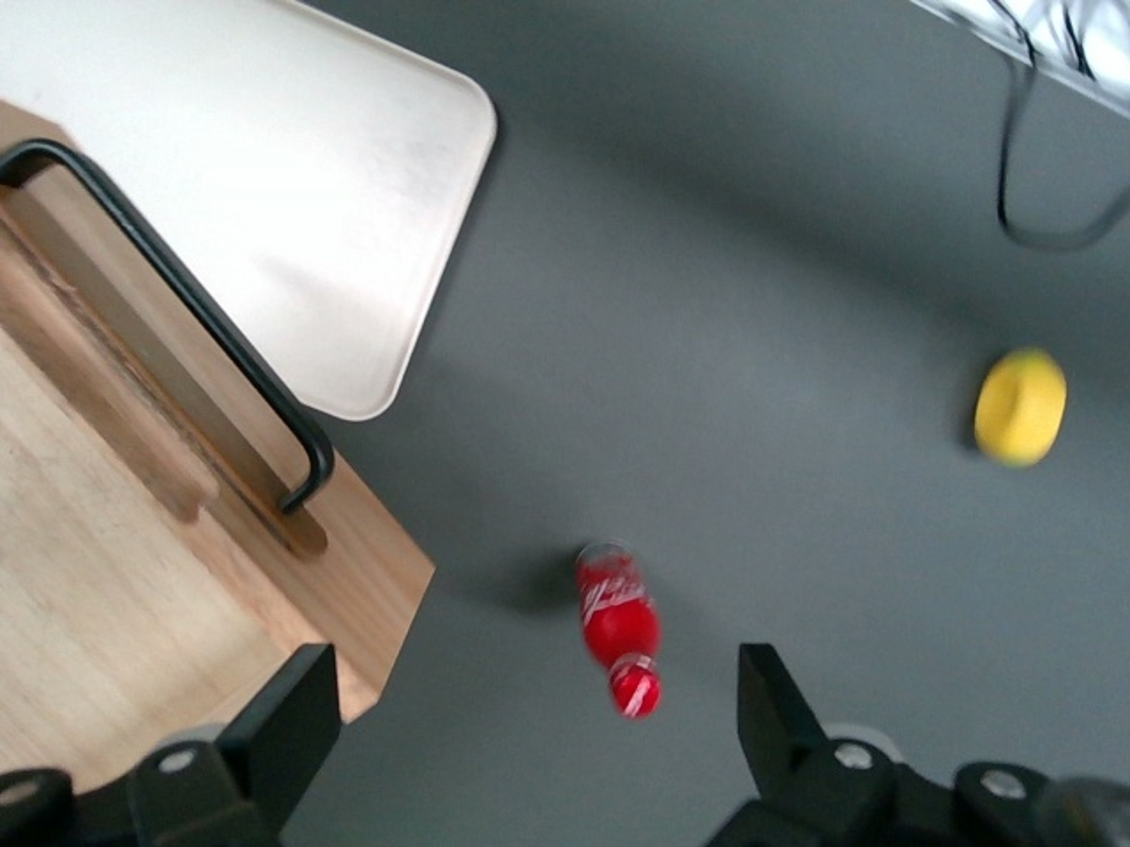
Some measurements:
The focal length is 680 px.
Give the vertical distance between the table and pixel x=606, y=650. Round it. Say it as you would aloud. fourteen centimetres
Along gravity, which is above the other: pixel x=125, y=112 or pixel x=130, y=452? pixel x=130, y=452
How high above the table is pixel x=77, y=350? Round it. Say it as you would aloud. thirty-five centimetres
